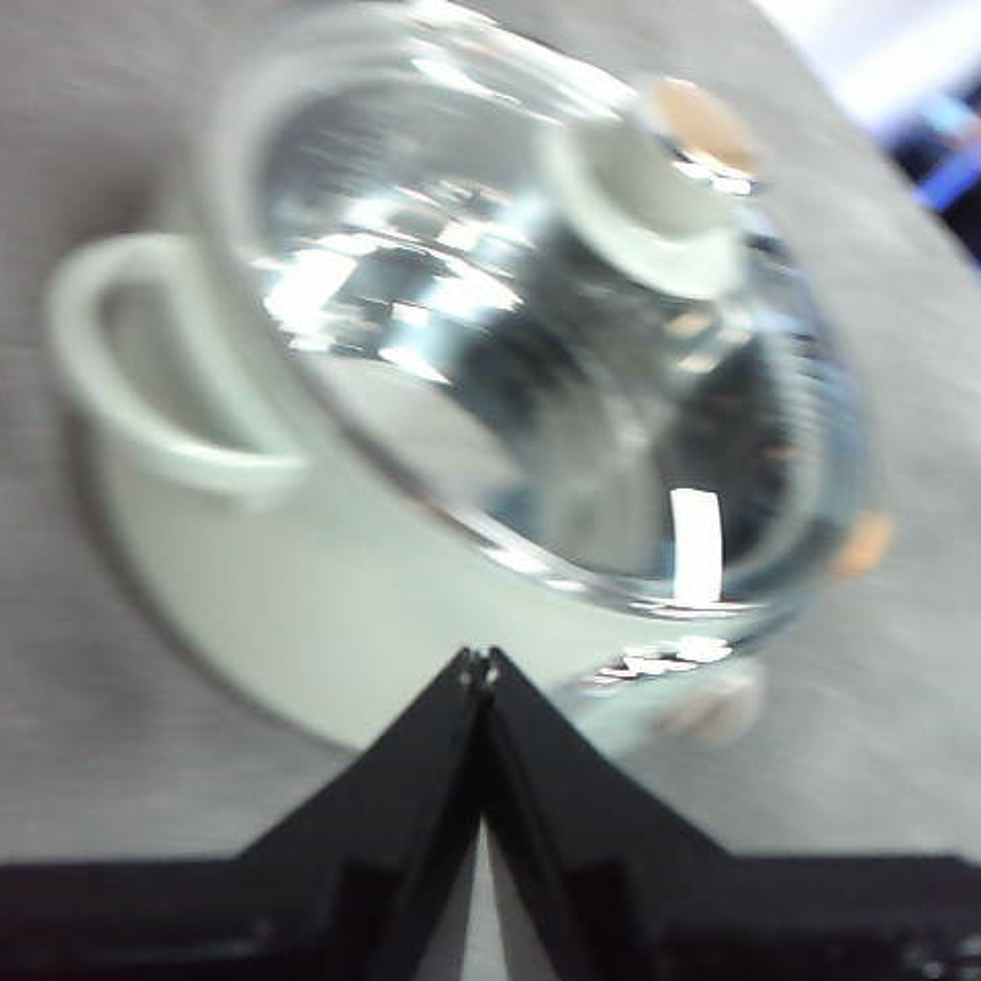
Measure the sideways offset of the lid located at (548,346) from the jaws. Use meters. Just the number. Positive means right.
0.031
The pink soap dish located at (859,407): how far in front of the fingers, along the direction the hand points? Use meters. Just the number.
no pink soap dish in view
